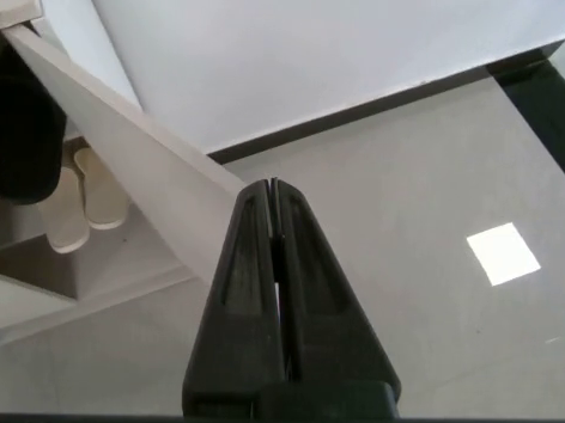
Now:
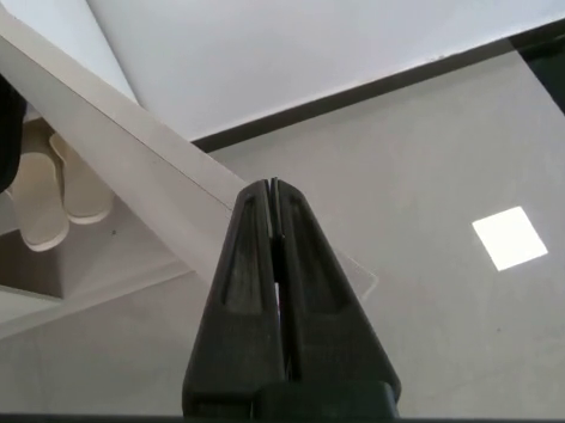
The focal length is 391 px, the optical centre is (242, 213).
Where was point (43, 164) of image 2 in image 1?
[70, 177]
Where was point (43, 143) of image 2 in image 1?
[70, 160]
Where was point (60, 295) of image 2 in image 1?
[75, 297]
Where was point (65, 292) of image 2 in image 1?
[79, 294]
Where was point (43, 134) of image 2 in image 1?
[70, 153]
